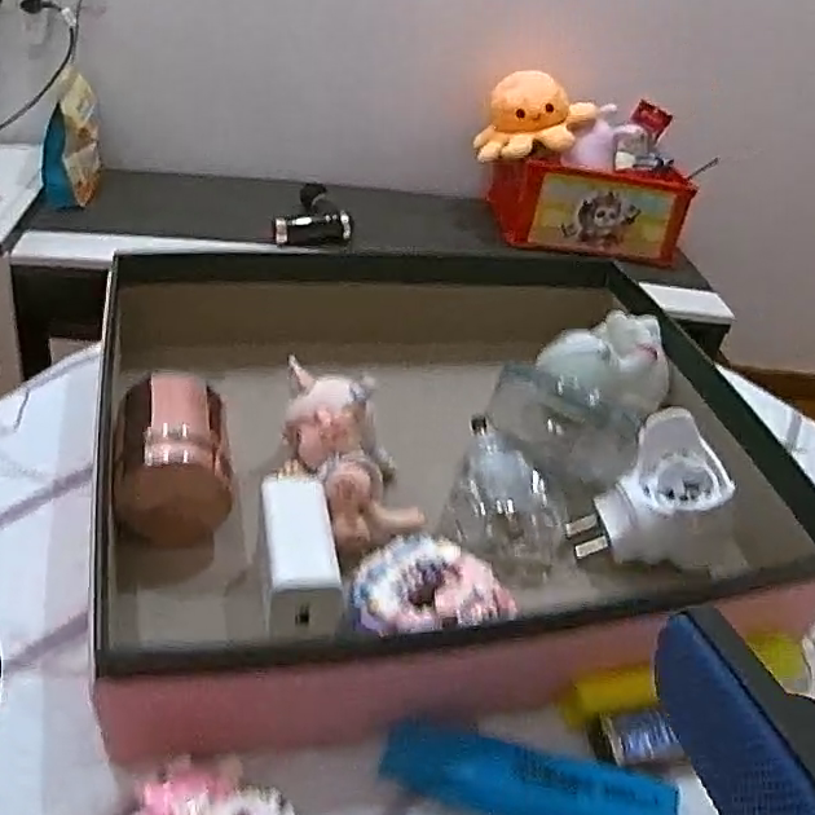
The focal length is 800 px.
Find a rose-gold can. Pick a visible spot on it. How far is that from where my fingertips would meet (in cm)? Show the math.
Where the fingertips would meet: pixel (318, 590), depth ≈ 13.1 cm
Rose-gold can: pixel (170, 492), depth ≈ 28.3 cm
Ahead = object depth − fingertip depth = 28.3 − 13.1 = 15.2 cm
Right of the fingertips ≈ -5.4 cm
Down from the fingertips ≈ 0.5 cm
Straight-line distance = √(ahead² + right² + down²) = √(15.2² + (-5.4)² + 0.5²) = 16.1 cm
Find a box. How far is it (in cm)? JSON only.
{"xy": [192, 673], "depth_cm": 20.4}
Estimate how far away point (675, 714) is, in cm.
9.8
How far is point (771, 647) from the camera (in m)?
0.259
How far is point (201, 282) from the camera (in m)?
0.389
